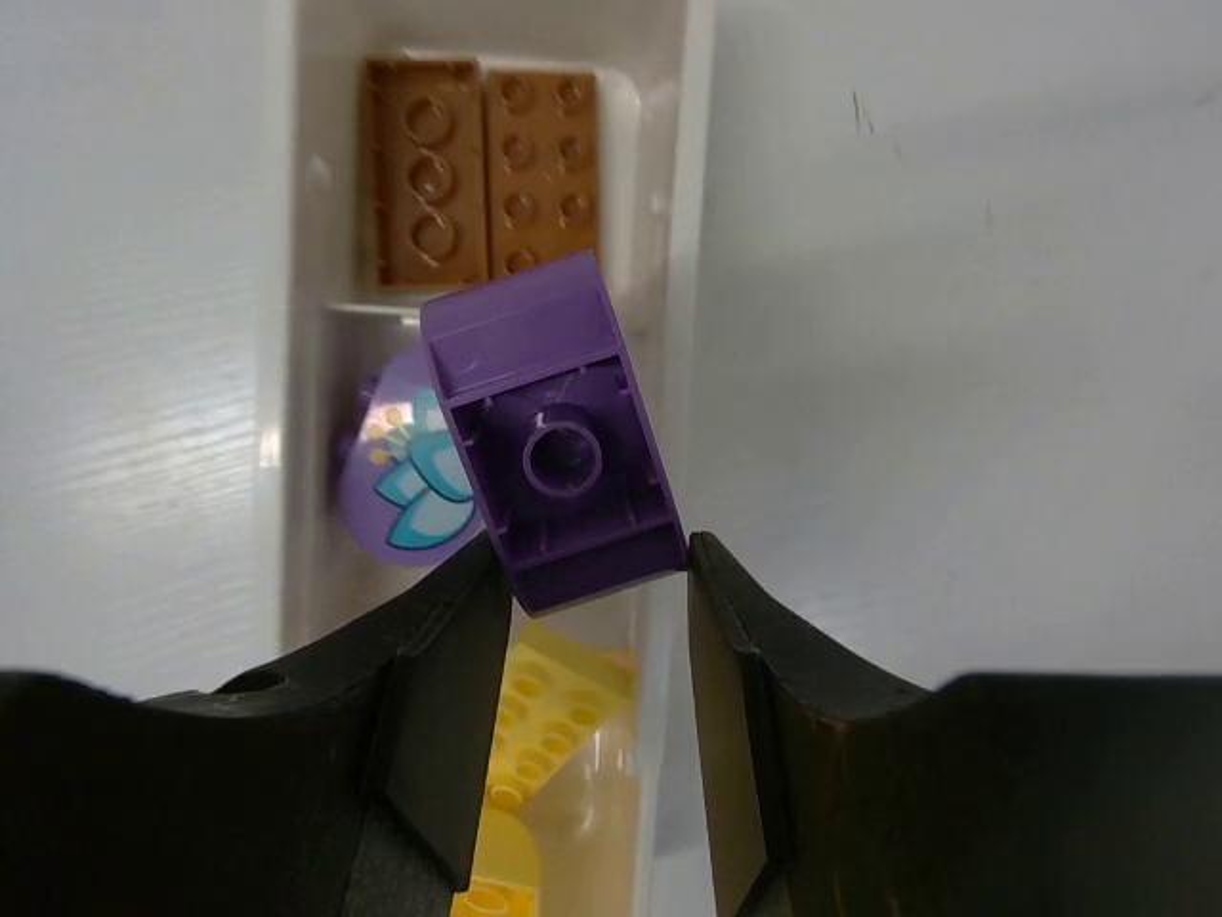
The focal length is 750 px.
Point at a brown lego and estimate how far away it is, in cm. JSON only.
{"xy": [422, 104], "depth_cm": 21.0}
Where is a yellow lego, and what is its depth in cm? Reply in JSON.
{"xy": [562, 688], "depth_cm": 18.9}
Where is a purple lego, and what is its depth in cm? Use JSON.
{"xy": [524, 348], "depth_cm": 12.2}
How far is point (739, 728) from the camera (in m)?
0.073
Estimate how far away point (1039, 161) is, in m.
0.247
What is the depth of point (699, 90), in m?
0.174
